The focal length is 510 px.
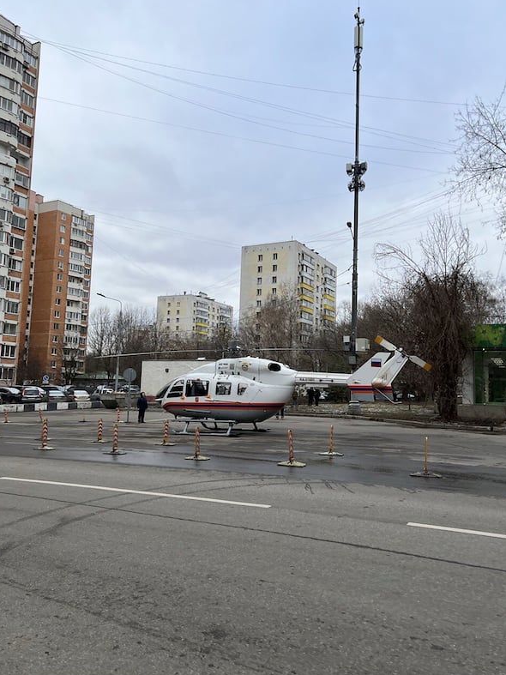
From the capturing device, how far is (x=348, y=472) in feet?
36.3

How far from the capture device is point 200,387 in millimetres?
22033

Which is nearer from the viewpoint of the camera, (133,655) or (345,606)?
(133,655)

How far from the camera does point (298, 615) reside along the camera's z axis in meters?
3.89

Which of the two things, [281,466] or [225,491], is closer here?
[225,491]

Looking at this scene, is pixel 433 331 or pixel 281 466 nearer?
pixel 281 466

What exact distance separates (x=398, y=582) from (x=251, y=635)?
1.63m

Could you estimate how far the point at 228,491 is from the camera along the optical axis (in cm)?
866

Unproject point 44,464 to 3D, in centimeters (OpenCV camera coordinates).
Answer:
(-477, 290, 1162)

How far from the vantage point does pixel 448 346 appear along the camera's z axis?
2661cm

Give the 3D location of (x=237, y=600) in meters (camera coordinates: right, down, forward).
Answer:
(-0.12, 2.14, 4.14)

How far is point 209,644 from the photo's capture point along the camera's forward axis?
3450mm

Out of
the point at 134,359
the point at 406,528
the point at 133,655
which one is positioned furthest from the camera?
the point at 134,359

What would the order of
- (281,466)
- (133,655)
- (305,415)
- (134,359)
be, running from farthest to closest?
(134,359)
(305,415)
(281,466)
(133,655)

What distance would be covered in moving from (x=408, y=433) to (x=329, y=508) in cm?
1560

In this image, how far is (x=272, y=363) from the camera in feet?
70.4

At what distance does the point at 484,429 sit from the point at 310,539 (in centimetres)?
2114

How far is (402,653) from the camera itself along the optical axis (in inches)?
133

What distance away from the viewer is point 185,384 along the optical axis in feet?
73.4

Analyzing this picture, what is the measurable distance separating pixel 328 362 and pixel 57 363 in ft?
151

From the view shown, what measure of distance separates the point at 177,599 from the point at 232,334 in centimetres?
7240

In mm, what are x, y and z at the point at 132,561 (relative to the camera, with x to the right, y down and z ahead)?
(-1204, 2238, 5089)

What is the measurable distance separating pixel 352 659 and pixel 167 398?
1998 centimetres
